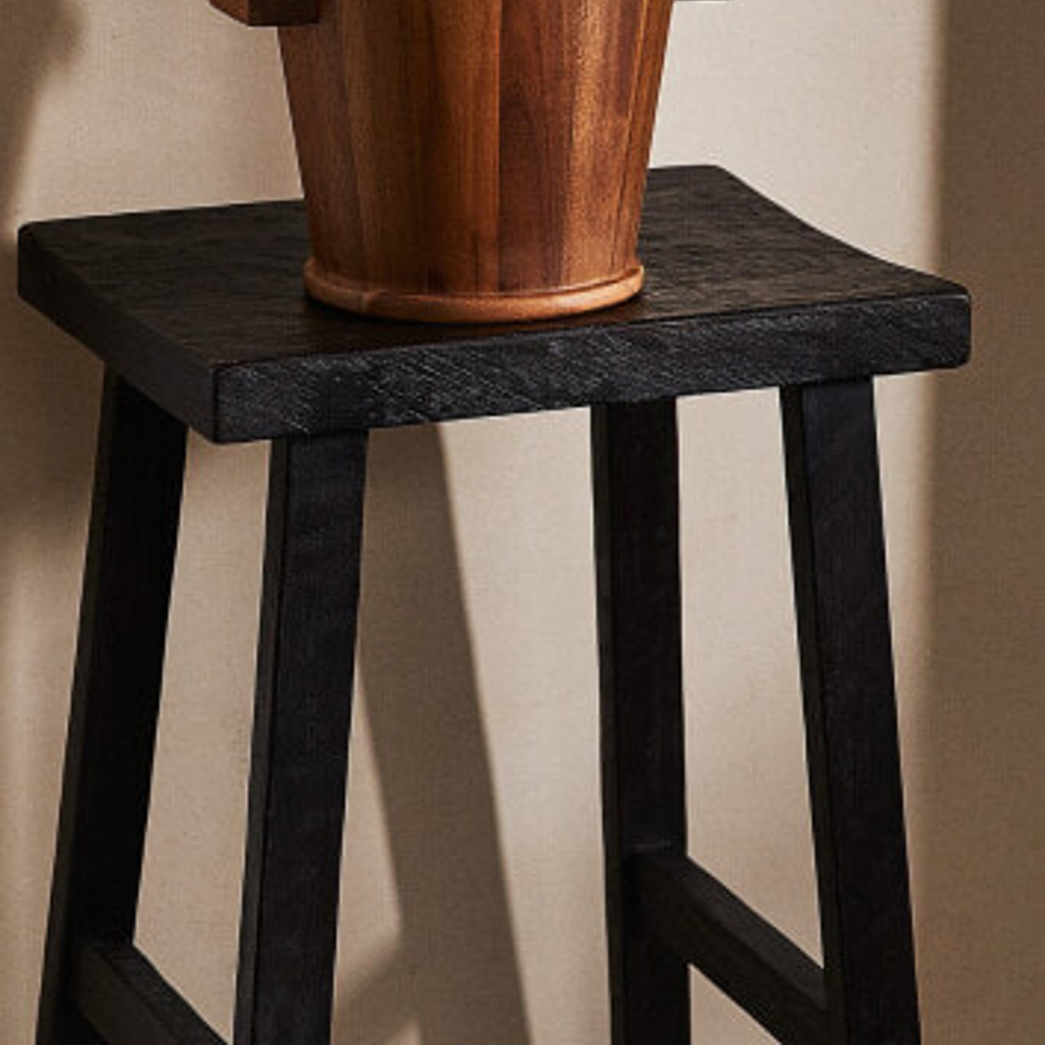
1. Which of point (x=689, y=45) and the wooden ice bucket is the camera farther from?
Point (x=689, y=45).
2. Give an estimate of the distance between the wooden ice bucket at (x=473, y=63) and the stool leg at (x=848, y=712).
~1.2 feet.
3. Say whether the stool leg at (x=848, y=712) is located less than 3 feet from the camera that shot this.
No.
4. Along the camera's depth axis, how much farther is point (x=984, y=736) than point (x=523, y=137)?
~1.8 feet.
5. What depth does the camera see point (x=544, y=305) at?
~6.1 feet.
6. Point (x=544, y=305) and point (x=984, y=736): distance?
~2.1 feet.
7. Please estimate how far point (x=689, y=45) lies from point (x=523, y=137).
~1.3 feet.
